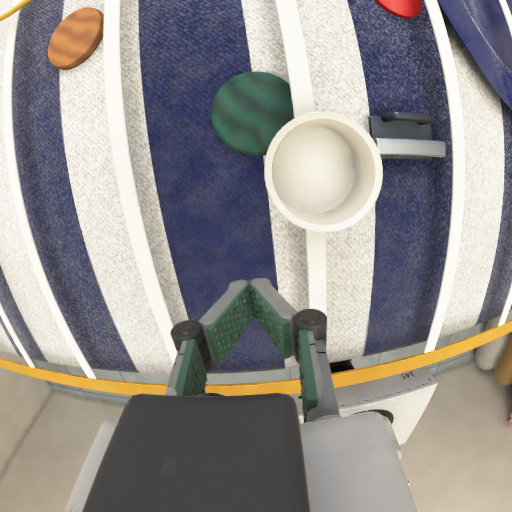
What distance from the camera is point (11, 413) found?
1140mm

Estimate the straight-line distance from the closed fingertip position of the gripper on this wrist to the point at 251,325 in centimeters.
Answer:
24.5

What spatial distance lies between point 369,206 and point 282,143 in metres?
0.108

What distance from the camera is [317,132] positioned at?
0.785 ft

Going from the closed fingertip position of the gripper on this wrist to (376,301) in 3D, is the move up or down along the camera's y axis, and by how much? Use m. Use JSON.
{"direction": "down", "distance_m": 0.044}

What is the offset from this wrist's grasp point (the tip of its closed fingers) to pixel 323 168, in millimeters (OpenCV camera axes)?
(74, -121, 97)

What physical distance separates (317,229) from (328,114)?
101 mm

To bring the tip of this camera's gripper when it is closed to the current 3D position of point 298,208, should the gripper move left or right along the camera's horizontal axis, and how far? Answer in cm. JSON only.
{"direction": "right", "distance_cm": 4.8}

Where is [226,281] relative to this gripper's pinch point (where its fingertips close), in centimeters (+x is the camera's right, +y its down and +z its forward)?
(-3.9, 0.7, 20.4)

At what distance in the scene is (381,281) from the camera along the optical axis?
14.14 inches

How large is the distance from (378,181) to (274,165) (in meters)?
0.106

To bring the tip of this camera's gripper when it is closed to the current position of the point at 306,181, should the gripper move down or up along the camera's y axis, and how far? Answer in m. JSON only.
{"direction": "up", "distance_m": 0.107}

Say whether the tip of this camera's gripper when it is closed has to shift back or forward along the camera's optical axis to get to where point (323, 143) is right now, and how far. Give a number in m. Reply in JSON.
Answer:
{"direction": "forward", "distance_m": 0.088}

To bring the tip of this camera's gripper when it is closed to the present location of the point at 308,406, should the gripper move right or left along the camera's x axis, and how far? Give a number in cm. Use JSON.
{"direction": "right", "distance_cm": 2.0}

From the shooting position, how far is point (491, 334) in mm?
351

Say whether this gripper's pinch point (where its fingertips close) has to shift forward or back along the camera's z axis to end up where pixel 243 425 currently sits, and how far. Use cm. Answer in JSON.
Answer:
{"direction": "back", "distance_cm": 12.3}

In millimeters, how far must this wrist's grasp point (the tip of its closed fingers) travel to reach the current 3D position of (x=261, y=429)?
124

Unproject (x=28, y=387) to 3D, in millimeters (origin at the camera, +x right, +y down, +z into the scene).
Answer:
(-2053, 1187, 1441)

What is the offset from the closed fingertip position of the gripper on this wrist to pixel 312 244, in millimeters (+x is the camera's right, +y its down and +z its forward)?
(67, -42, 133)

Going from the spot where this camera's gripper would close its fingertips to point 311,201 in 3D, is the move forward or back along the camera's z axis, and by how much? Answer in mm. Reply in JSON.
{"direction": "forward", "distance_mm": 111}
